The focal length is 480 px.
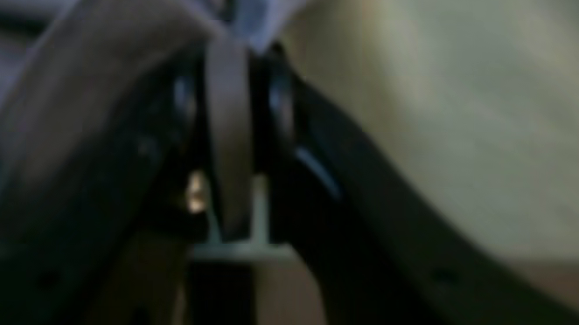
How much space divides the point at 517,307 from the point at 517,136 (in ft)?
0.270

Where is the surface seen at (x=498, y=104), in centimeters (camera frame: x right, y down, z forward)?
(5.4, -1.5, 12.8)

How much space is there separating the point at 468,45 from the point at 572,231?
0.180 ft

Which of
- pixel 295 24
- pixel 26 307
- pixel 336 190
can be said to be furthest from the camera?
pixel 295 24

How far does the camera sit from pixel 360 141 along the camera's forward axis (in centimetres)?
8.5

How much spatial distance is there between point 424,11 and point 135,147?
0.275 ft

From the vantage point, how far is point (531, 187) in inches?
5.17

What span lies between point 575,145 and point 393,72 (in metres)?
0.050

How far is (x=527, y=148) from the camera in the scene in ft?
0.425

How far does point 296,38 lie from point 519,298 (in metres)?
0.082

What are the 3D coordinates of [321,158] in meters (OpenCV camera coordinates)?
(0.005, -0.001, 0.082)

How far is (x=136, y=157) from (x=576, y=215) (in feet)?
0.370

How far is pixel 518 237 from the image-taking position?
0.438 ft

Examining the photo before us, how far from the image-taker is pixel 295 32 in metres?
0.121

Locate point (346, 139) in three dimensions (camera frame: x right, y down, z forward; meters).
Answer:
(0.010, -0.004, 0.085)

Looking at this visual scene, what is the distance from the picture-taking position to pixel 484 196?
13.2 centimetres

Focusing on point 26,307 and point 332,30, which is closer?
point 26,307

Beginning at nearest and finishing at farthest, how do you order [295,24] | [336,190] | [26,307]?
[26,307], [336,190], [295,24]

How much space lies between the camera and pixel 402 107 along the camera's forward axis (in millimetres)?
130

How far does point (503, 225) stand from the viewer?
133mm

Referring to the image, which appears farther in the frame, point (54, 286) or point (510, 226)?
point (510, 226)

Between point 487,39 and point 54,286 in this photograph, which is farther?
point 487,39

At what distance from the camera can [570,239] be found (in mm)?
132
